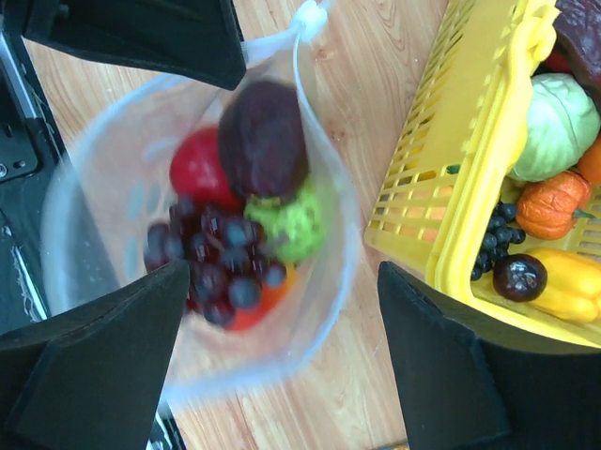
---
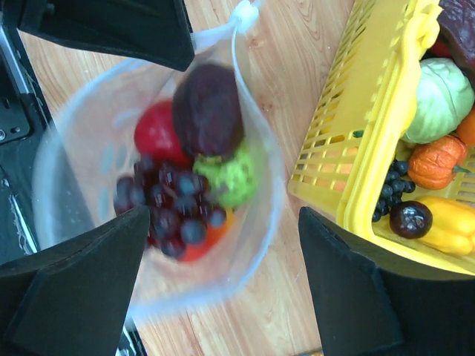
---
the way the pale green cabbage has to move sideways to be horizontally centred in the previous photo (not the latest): left.
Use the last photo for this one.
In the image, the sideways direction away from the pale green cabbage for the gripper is left.
